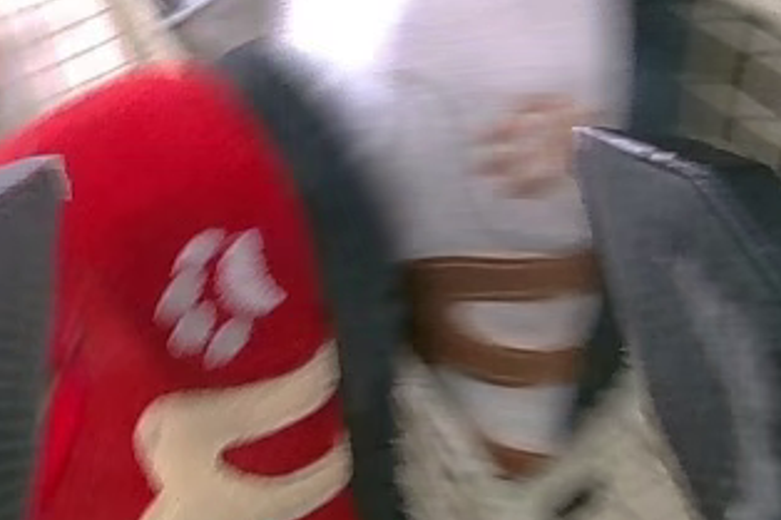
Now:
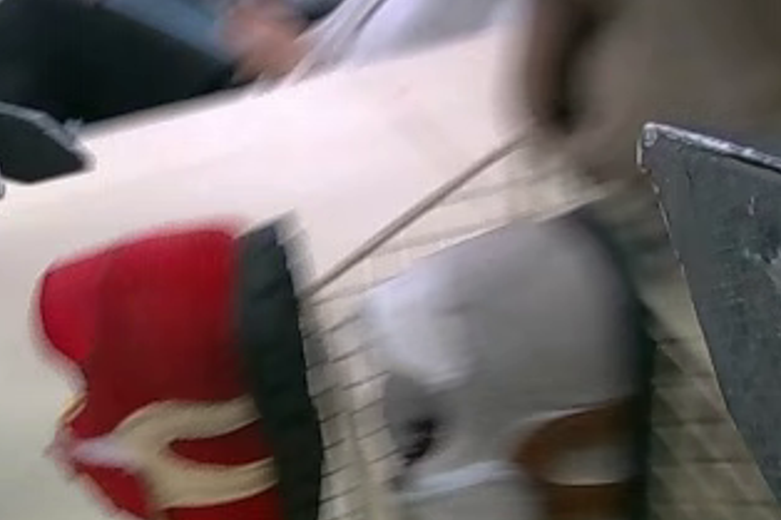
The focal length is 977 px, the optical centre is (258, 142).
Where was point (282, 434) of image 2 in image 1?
moved
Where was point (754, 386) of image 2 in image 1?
on the gripper
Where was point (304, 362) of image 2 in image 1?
moved
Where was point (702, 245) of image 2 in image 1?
on the gripper
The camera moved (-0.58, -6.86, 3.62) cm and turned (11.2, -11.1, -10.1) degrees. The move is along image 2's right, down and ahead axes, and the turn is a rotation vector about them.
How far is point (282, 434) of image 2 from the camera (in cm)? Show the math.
Match in image 1: it moved, so can't triangulate
Estimated depth ≈ 22.1 cm
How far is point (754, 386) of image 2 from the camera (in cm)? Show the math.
Match in image 1: it moves with the camera, so can't triangulate
Estimated depth ≈ 8.3 cm
